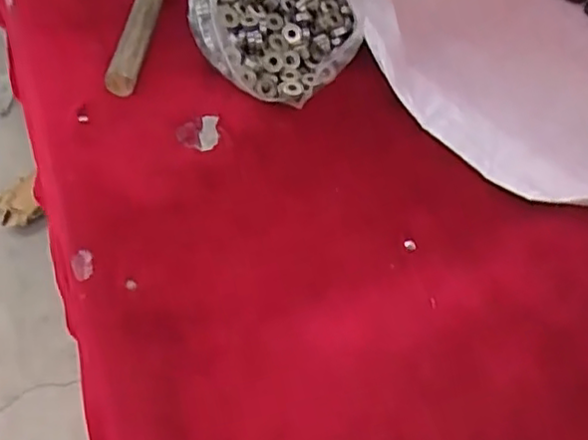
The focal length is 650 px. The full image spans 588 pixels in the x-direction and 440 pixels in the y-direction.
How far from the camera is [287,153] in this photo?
0.597 m

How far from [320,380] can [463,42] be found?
402 mm

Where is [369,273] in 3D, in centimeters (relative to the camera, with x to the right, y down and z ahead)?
(6.0, 4.3, 52.3)

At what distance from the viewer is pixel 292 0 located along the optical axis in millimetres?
713

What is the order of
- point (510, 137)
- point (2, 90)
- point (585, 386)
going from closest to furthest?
point (585, 386) → point (510, 137) → point (2, 90)

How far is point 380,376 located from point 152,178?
26.7 centimetres

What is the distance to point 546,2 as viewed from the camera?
80.0 centimetres

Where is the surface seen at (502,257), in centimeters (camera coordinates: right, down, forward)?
(17.4, 3.1, 54.2)

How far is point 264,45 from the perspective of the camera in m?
0.673

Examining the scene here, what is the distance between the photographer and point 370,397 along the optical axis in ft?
1.494

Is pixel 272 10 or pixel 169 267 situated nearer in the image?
pixel 169 267

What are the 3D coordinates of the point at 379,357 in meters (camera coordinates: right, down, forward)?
(0.062, 0.100, 0.473)

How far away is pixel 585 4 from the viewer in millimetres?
796

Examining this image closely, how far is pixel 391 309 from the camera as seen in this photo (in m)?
0.500

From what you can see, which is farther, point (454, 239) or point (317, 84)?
point (317, 84)

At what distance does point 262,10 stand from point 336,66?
0.110 m

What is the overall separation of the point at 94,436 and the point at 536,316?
34.6cm

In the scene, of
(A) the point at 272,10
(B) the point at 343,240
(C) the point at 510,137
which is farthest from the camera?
(A) the point at 272,10

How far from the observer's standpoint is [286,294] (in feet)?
1.649

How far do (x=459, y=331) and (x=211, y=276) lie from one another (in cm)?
19.6

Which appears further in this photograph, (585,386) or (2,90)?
(2,90)

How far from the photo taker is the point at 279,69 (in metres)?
0.661

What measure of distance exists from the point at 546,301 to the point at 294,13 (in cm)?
39.3
